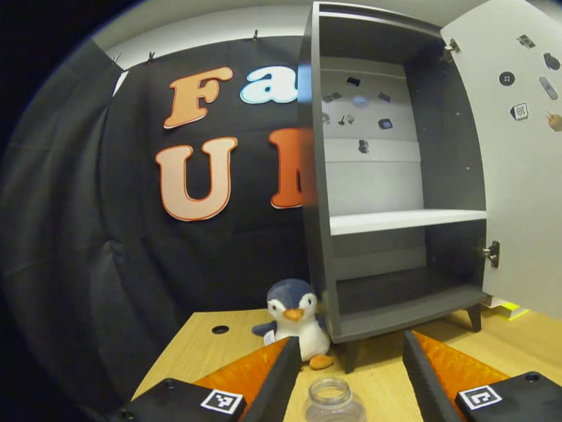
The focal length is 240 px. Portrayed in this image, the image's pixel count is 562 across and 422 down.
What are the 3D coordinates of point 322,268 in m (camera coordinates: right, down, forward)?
(0.066, 0.108, 0.383)

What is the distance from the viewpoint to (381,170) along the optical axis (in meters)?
0.615

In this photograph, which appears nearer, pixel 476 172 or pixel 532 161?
pixel 532 161

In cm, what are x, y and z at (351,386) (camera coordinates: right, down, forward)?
(10.6, 38.4, 33.0)

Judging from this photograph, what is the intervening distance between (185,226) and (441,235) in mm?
797

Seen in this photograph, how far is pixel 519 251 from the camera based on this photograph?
24.9cm

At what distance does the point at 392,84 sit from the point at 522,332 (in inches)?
36.39

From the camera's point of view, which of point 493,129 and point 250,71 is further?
point 250,71

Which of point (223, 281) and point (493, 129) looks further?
point (223, 281)

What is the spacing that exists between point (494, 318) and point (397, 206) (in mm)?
457

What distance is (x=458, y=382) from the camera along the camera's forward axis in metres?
0.054

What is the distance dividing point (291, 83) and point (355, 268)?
0.799 meters

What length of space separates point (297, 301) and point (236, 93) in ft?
2.758

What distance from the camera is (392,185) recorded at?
61.3 centimetres

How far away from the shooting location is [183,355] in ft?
1.584

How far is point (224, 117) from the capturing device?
2.623 feet

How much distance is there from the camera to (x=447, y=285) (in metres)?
0.420

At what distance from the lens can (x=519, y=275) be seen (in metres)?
0.243

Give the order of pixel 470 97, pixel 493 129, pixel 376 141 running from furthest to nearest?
pixel 376 141 → pixel 470 97 → pixel 493 129

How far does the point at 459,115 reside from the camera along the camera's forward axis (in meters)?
0.408

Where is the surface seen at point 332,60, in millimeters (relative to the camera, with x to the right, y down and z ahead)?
(121, -588, 654)

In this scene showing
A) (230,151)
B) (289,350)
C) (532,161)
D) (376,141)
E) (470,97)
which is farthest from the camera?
(230,151)

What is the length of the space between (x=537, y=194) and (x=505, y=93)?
0.232 meters
